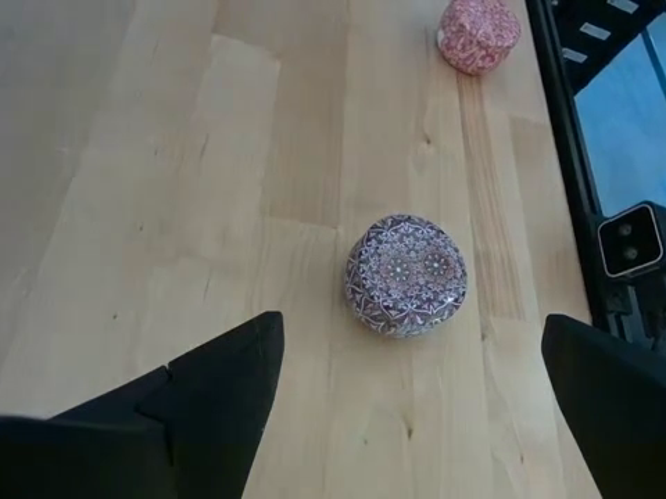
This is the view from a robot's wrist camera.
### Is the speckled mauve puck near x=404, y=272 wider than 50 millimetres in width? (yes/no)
yes

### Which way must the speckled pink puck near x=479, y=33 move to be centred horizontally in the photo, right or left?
left

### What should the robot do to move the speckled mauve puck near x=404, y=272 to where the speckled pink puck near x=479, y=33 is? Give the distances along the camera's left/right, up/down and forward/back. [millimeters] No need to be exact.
right: 67, up: 180, forward: 115

